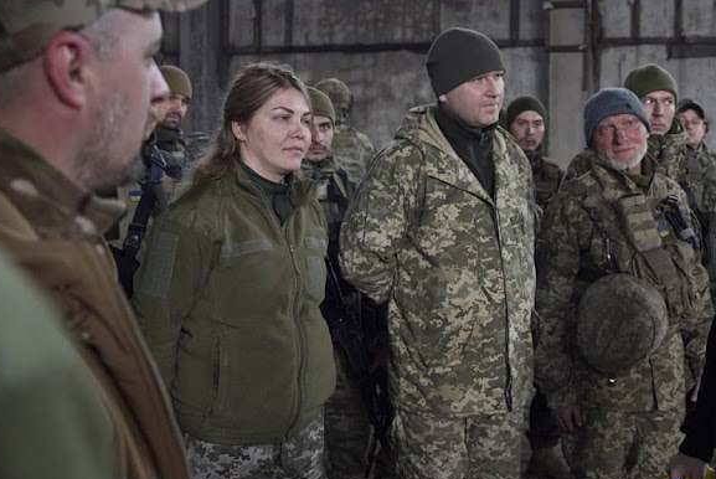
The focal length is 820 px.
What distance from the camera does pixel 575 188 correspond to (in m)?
3.68

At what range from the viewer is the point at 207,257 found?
106 inches

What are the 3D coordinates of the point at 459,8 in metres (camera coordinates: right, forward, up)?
(1.37, 10.92, 3.08)

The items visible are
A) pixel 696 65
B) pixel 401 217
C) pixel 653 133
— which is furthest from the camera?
pixel 696 65

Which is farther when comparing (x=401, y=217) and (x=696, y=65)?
(x=696, y=65)

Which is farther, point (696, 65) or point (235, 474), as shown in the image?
point (696, 65)

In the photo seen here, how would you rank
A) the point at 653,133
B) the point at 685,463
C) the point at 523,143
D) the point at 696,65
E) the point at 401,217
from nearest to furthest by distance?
the point at 685,463 < the point at 401,217 < the point at 653,133 < the point at 523,143 < the point at 696,65

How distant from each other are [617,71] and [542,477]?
672cm

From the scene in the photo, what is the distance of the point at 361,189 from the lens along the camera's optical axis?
3204 millimetres

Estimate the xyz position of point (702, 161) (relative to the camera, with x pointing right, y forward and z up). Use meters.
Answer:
(2.11, 4.82, 0.48)

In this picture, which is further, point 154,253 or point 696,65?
point 696,65

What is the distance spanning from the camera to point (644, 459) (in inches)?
138

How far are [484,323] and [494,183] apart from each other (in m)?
0.56

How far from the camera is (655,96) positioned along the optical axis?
5122mm

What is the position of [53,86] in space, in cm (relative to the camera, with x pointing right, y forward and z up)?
(-40, 115, 20)

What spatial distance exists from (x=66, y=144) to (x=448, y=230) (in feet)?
6.70

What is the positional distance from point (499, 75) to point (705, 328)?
1.63 m

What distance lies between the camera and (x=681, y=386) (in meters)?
3.49

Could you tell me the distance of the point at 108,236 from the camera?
199 inches

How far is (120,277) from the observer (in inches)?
155

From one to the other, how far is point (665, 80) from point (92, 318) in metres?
4.85

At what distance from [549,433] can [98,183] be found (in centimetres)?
429

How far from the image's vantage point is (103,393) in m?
1.01
